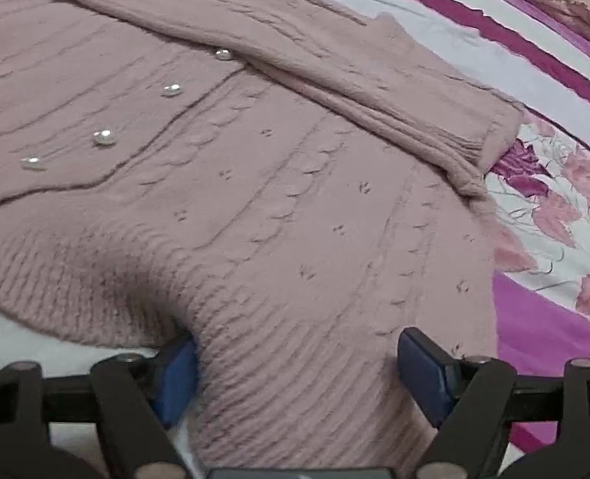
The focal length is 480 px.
Which is nearer to us in this shot, point (450, 192) or point (426, 87)?
(a) point (426, 87) (b) point (450, 192)
(b) point (450, 192)

quick q: point (160, 123) farther from cam than point (112, 371)?
(a) No (b) Yes
(b) Yes

Compute the depth of point (513, 329) in camera coordinates.
(a) 23.6 centimetres (b) 11.0 centimetres
(a) 23.6 centimetres

What's the depth to point (484, 369)?
(a) 8.9 centimetres (b) 17.9 centimetres
(a) 8.9 centimetres

Point (75, 201): less than 25 centimetres from camera?
(a) No (b) Yes
(b) Yes

Give me the direct distance from point (75, 201) to point (450, 192).
(a) 22.3 centimetres (b) 146.2 centimetres (c) 78.1 centimetres (d) 41.7 centimetres
(a) 22.3 centimetres

